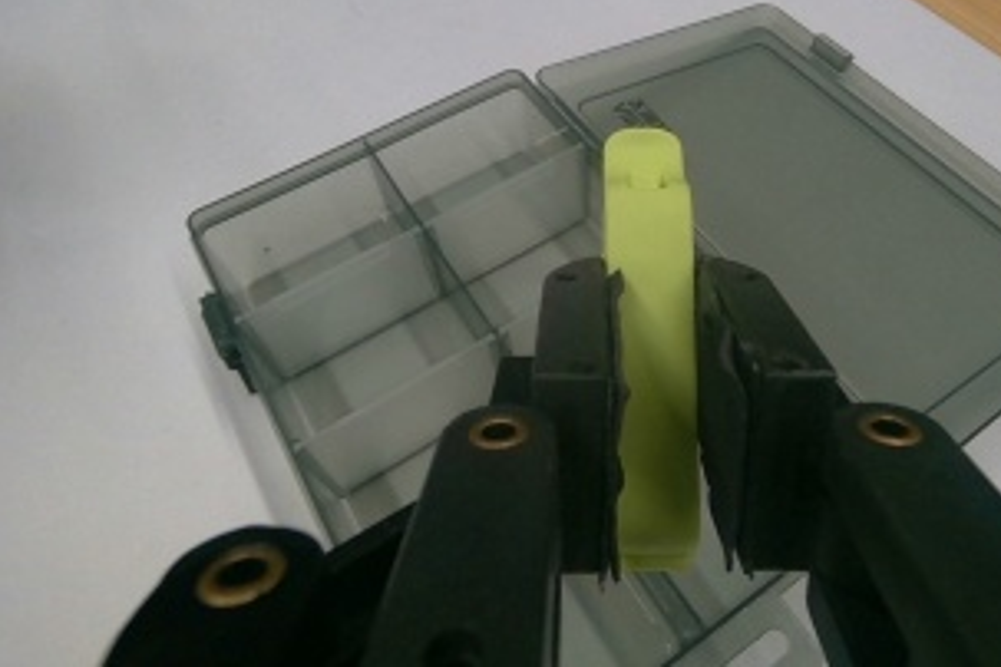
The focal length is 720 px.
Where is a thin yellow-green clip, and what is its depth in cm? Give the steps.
Pixel: (652, 335)
Edges: (643, 129), (662, 568)
Size in pixels = √((662 − 643)² + (568 − 129)²) = 439 px
Actual size ≈ 5.6 cm
Depth = focal length × actual size ÷ size in pixels = 720 × 5.6 ÷ 439 = 9.2 cm
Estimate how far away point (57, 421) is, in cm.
23.9
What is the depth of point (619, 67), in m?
0.30
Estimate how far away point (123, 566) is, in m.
0.21
